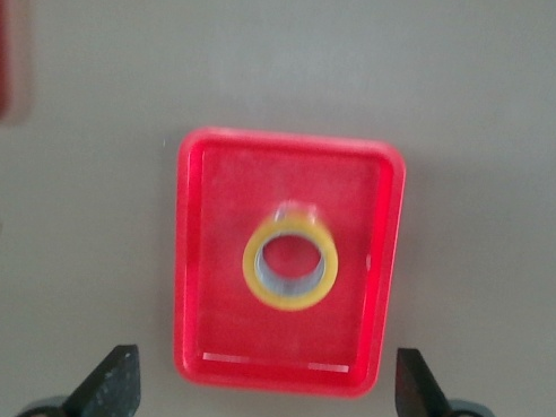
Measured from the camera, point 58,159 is 555 mm away.
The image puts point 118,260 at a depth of 580 mm.
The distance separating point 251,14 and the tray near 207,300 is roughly 358 mm.
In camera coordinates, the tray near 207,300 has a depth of 580 mm.
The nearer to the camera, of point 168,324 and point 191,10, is point 191,10.
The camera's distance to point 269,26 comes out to 498 mm.
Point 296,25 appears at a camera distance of 496 mm.
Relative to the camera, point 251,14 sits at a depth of 497 mm.
